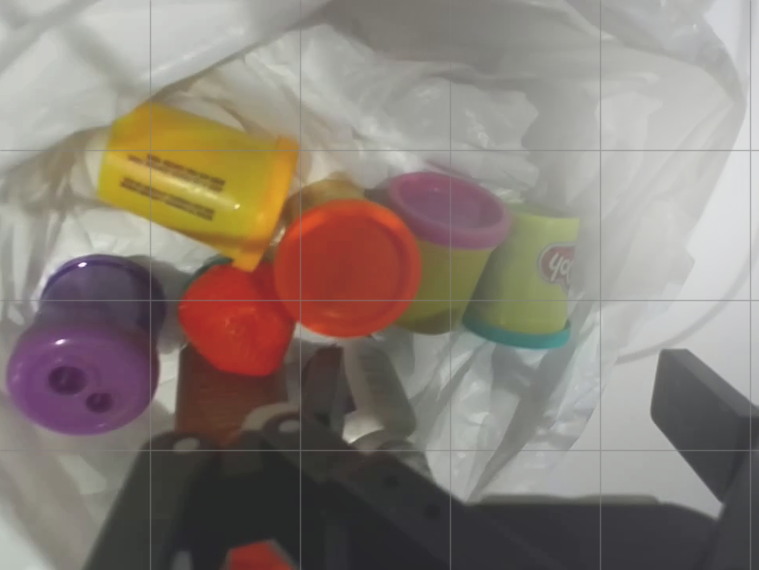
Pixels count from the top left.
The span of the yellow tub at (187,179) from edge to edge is 38mm.
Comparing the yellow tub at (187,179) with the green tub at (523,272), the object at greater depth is the green tub.
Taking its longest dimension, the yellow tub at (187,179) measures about 56mm.
